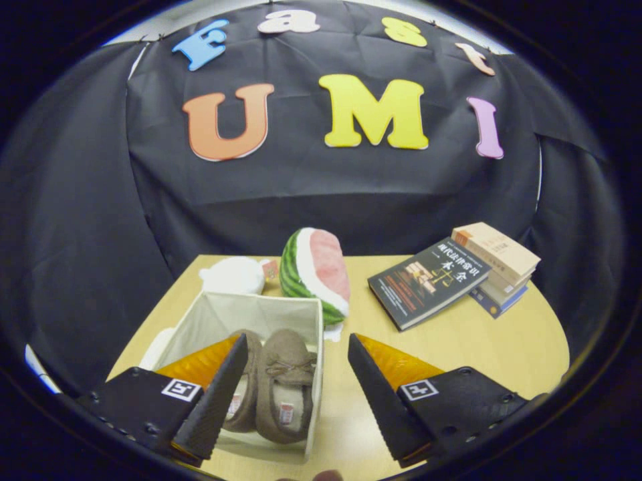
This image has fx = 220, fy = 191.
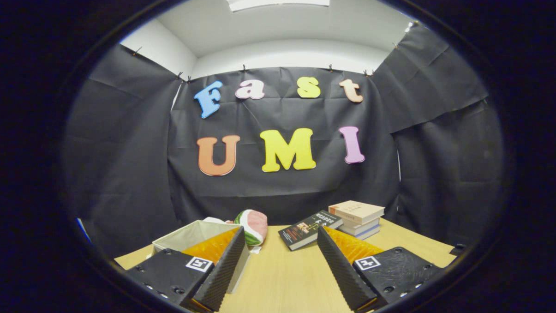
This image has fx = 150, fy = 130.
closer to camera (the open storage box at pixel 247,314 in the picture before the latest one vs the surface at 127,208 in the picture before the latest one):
The open storage box at pixel 247,314 in the picture before the latest one
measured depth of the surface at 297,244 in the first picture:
0.460m
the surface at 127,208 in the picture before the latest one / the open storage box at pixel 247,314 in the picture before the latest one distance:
0.765m
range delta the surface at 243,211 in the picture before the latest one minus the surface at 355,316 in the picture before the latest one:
0.275m
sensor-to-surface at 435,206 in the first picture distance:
0.714m
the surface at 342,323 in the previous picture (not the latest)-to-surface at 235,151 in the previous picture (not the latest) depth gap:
0.200m
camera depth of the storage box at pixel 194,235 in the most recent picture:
0.386m
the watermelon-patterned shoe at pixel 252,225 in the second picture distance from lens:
0.541m
